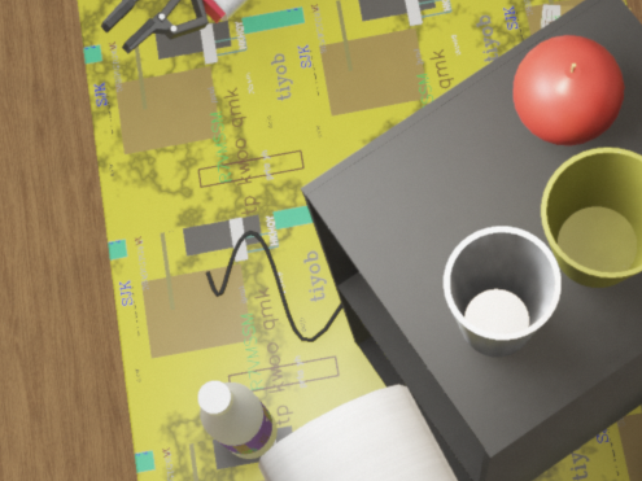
The estimated distance from pixel (125, 9) to the cup at (501, 288) is 49.7 centimetres.
From the look of it, the cup at (501, 288) is 94.2 centimetres from the camera.
Looking at pixel (125, 9) and pixel (357, 336), the camera sits closer to pixel (125, 9).
The camera sees pixel (453, 191) at a depth of 97.2 centimetres.
